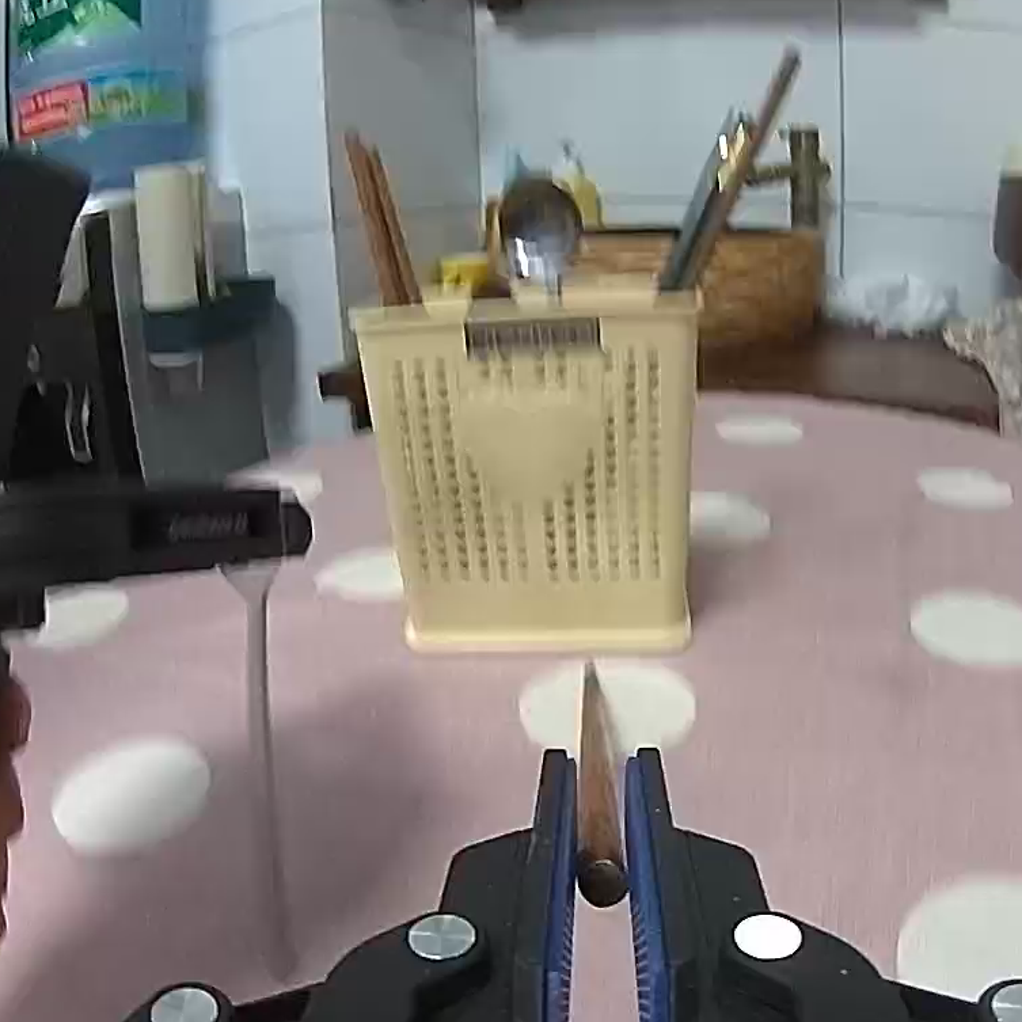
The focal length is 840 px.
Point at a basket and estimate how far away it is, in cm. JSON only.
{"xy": [550, 490], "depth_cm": 34.6}
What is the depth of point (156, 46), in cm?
79.6
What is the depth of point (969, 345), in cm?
96.3
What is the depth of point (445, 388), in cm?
32.8
